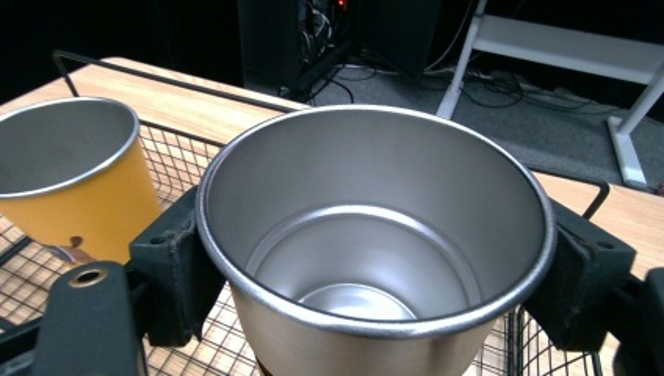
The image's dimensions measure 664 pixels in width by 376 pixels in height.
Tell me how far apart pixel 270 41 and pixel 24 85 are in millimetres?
1014

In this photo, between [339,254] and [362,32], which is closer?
[339,254]

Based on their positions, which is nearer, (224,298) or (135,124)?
(135,124)

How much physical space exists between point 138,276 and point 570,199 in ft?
1.188

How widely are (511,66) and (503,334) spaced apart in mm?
1981

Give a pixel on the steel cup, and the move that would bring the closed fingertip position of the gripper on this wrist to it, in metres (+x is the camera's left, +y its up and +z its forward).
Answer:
(376, 242), offset (-0.007, -0.011, 0.008)

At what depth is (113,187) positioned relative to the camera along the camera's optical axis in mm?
178

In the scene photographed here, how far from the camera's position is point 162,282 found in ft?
0.217

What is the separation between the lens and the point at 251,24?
1547mm

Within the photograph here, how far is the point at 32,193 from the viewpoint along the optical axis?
0.501ft

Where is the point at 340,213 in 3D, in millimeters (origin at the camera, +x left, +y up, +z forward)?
(-4, -9, 119)

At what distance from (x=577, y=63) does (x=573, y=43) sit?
8.6 centimetres

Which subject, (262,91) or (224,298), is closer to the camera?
(224,298)

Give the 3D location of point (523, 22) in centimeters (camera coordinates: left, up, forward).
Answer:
(-79.0, 68.0, 137.8)

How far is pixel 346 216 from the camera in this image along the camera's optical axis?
120mm

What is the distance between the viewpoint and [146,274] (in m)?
0.066

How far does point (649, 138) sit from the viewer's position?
4.968 feet

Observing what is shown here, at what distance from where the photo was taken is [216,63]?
3.735 ft
